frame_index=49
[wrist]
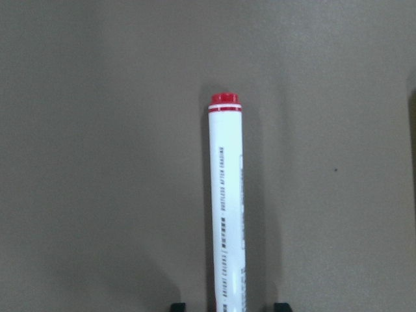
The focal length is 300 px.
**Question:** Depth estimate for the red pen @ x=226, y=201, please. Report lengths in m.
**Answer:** 0.142 m

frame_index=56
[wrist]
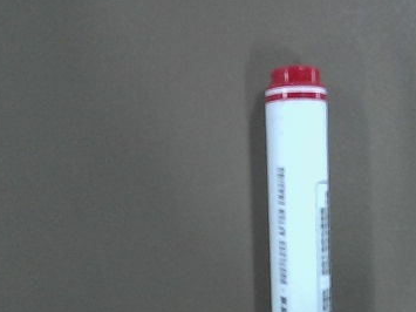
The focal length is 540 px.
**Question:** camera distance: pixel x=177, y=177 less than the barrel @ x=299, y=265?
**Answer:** No

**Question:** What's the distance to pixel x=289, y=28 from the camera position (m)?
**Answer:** 0.153 m

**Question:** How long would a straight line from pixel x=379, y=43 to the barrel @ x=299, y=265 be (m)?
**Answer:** 0.067 m

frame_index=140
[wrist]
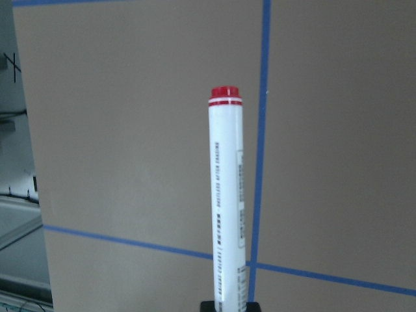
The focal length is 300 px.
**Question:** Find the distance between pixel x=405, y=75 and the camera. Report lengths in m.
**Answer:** 0.362 m

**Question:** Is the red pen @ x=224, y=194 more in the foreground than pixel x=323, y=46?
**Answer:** Yes

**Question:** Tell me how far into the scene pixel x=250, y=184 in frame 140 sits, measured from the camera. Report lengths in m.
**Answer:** 0.446 m

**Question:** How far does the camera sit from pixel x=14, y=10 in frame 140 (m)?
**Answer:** 0.471 m

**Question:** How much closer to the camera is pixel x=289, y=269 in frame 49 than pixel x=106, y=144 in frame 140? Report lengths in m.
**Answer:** 0.334 m

